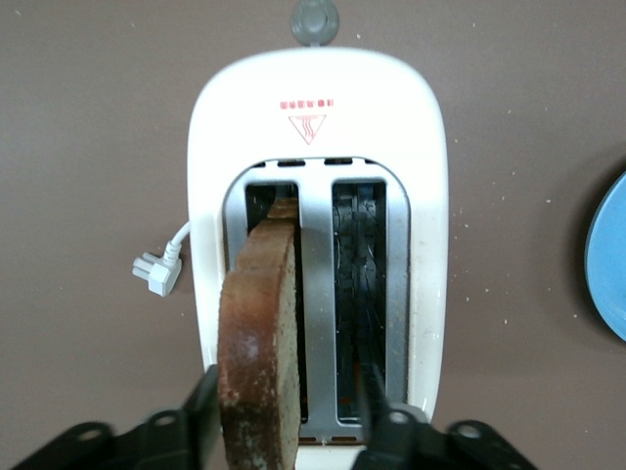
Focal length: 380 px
- The blue plate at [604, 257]: still ahead of the fingertips after they advance 4 inches in the direction they face? True or false?
= True
- How far sideways must you move the gripper to be aligned with the blue plate? Use inches.
= right by 10.2
- What's the vertical misalignment between the gripper heading and the blue plate, seen in the wrist cam? Use inches.
= up by 1.3
